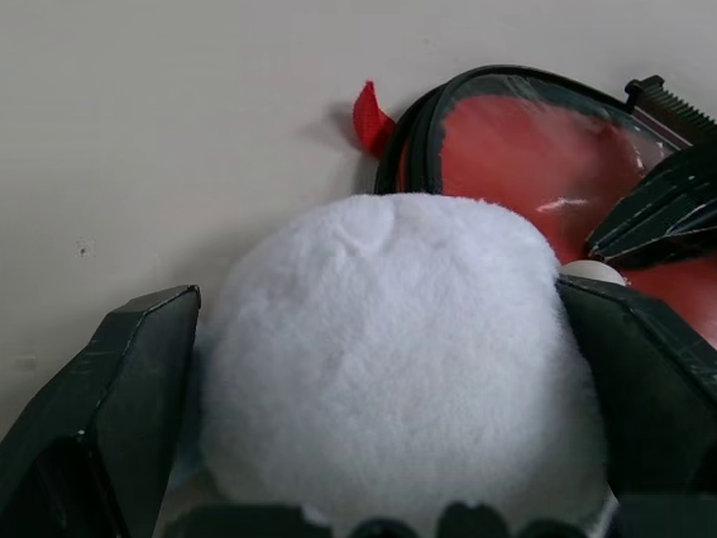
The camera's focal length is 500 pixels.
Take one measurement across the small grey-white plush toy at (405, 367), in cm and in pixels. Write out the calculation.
True span ≈ 6.5 cm
Endpoints: (205, 367), (588, 367)
Span in the image = 588 - 205 = 383 px
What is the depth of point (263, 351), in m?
0.08
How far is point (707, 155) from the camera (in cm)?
15.1
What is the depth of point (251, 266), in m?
0.09
